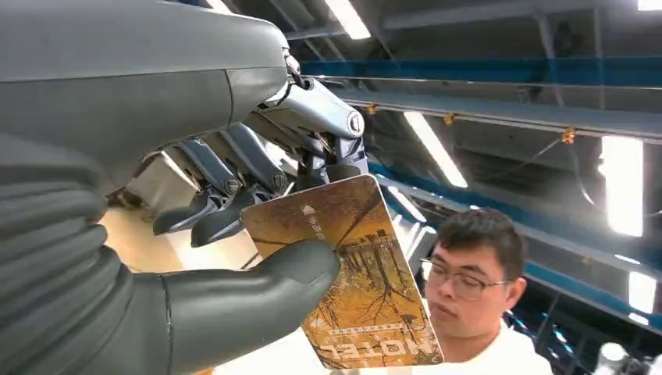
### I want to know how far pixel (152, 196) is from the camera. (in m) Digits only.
1.34

